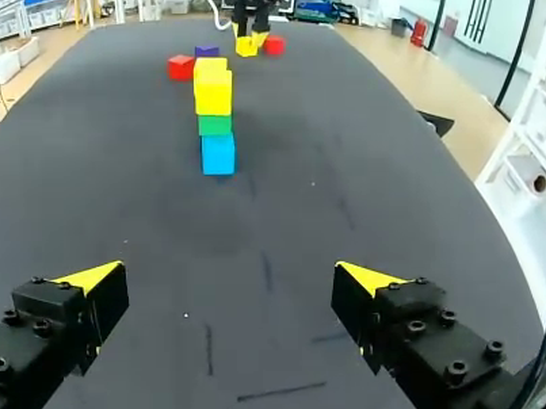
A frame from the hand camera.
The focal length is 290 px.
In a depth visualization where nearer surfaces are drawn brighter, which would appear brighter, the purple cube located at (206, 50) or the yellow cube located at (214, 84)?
The yellow cube
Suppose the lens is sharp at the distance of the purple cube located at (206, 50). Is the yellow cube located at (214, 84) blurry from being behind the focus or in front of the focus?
In front of the focus
